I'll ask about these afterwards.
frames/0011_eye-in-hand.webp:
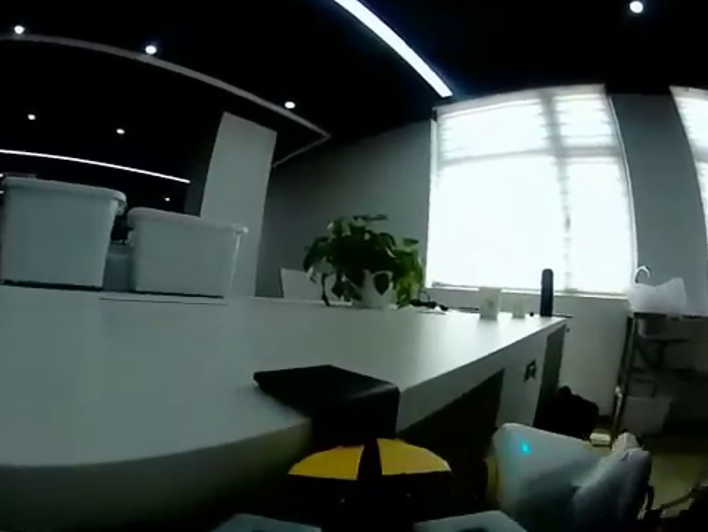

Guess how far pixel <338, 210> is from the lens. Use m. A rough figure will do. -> 3.5
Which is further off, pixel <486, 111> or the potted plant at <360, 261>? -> pixel <486, 111>
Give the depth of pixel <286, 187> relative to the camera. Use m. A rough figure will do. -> 4.2
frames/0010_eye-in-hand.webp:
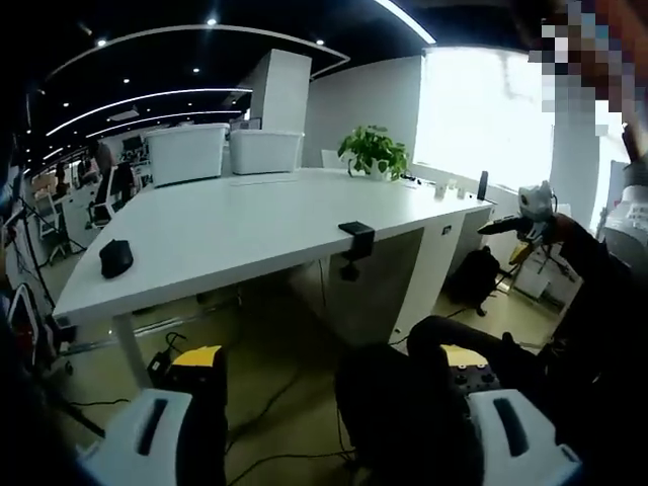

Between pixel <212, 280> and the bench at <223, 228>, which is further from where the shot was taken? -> bench at <223, 228>
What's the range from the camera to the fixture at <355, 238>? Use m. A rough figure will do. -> 0.4
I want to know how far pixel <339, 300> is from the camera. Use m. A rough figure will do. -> 1.0
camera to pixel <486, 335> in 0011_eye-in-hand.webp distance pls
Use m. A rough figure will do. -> 0.4
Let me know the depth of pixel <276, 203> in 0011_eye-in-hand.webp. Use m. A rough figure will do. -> 4.3
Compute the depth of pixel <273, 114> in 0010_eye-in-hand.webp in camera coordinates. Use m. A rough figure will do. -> 2.6
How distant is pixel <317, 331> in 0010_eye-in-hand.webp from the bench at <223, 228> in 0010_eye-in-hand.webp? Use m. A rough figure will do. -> 0.9
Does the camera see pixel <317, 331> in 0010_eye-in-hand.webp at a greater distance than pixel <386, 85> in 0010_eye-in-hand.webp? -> No.
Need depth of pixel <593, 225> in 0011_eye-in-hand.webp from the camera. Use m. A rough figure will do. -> 1.7
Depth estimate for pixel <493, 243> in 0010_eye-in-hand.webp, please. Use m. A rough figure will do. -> 1.8
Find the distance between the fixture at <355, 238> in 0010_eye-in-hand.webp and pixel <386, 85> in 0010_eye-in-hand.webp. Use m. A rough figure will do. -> 3.2
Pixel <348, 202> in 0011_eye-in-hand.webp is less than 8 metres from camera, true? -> Yes.
